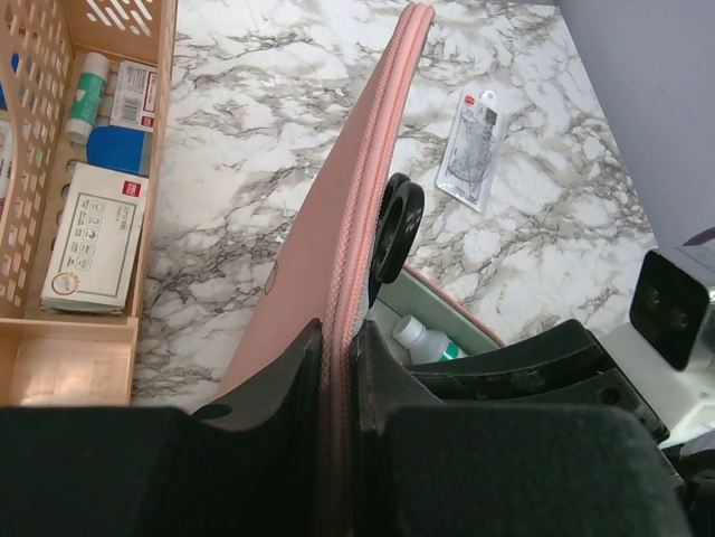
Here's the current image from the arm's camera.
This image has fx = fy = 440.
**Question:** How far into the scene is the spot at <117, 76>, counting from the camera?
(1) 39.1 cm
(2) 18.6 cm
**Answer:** 1

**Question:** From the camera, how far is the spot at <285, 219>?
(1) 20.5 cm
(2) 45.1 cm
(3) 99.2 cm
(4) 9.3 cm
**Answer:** 2

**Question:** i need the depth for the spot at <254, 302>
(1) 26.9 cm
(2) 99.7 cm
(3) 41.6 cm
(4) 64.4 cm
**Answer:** 3

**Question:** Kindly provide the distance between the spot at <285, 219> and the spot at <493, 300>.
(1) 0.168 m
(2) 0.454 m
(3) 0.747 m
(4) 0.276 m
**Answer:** 4

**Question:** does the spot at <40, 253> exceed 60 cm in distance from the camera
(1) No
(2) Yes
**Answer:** 1

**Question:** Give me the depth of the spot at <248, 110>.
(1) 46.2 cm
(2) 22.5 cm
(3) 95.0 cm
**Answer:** 1

